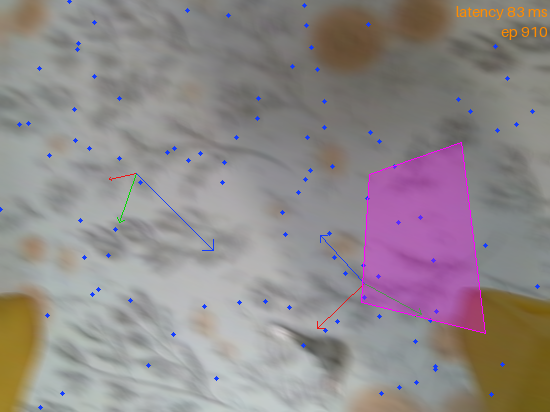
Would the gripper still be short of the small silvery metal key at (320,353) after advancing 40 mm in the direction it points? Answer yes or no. Yes.
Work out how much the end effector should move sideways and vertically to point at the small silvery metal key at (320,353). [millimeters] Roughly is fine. I'd say 40 mm to the right and 119 mm down.
